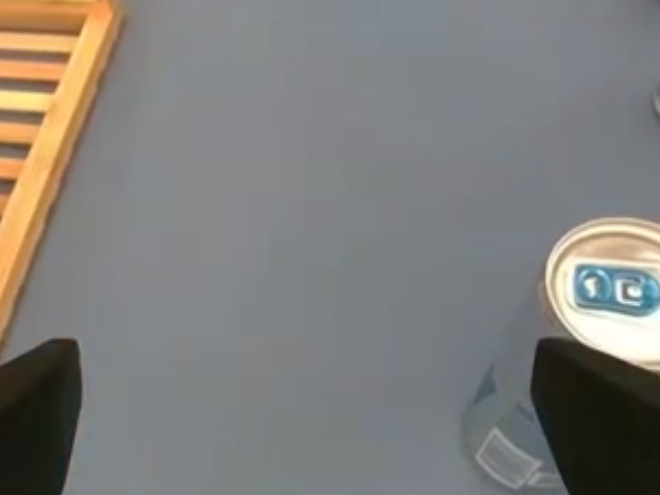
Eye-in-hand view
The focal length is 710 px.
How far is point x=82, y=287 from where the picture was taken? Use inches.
14.0
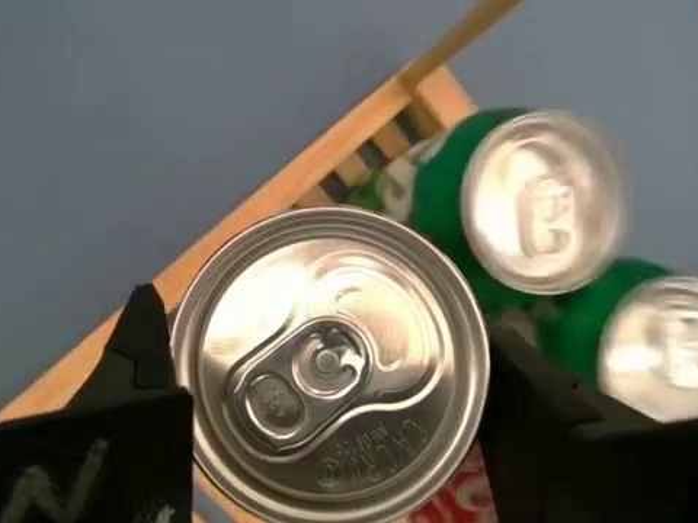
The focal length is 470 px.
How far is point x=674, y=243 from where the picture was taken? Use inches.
12.8
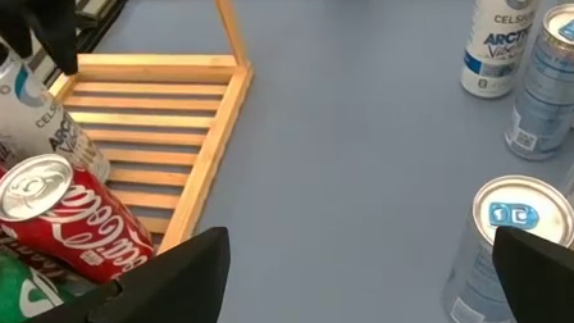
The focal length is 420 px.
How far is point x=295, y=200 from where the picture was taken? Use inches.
15.7
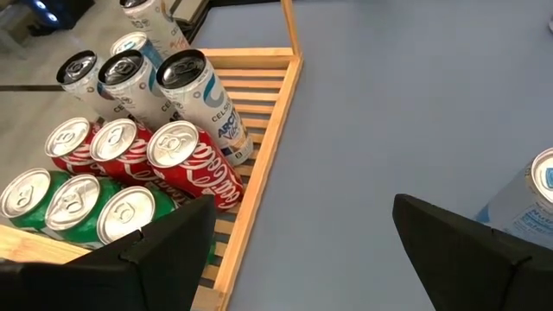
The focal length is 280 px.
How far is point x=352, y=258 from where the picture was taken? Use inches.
11.5
